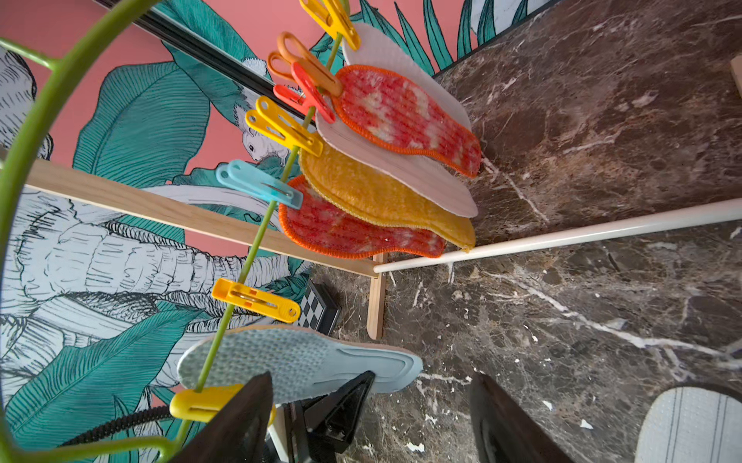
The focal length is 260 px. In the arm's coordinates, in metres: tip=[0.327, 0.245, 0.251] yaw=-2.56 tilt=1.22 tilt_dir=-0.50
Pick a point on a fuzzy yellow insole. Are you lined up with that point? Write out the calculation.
Fuzzy yellow insole: pixel (361, 190)
Going straight down, the gripper lands at: (588, 394)
Offset right in the picture ~ -0.057 m
Offset up in the picture ~ 0.142 m
Picture right, in the arm's axes = (cos(yaw), sin(yaw)) = (cos(-2.56), sin(-2.56)) = (-0.836, -0.549)
Picture up, in the arm's axes = (-sin(yaw), cos(yaw)) = (0.549, -0.836)
Move = offset right * picture right + offset up * picture up = -0.057 * (-0.836, -0.549) + 0.142 * (0.549, -0.836) = (0.126, -0.087) m
New position = tip + move = (0.327, 0.245) + (0.126, -0.087) = (0.453, 0.158) m
Length of the move = sqrt(0.126**2 + (-0.087)**2) = 0.153 m
Lined up (within 0.02 m)? 0.153 >= 0.02, so no
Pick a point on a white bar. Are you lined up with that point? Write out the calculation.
White bar: pixel (622, 228)
Going straight down, the gripper lands at: (588, 394)
Offset right in the picture ~ 0.069 m
Offset up in the picture ~ 0.112 m
Picture right, in the arm's axes = (cos(yaw), sin(yaw)) = (cos(-2.56), sin(-2.56)) = (-0.836, -0.549)
Picture up, in the arm's axes = (-sin(yaw), cos(yaw)) = (0.549, -0.836)
Move = offset right * picture right + offset up * picture up = 0.069 * (-0.836, -0.549) + 0.112 * (0.549, -0.836) = (0.004, -0.132) m
New position = tip + move = (0.327, 0.245) + (0.004, -0.132) = (0.331, 0.113) m
Length of the move = sqrt(0.004**2 + (-0.132)**2) = 0.132 m
Lined up (within 0.02 m)? 0.132 >= 0.02, so no
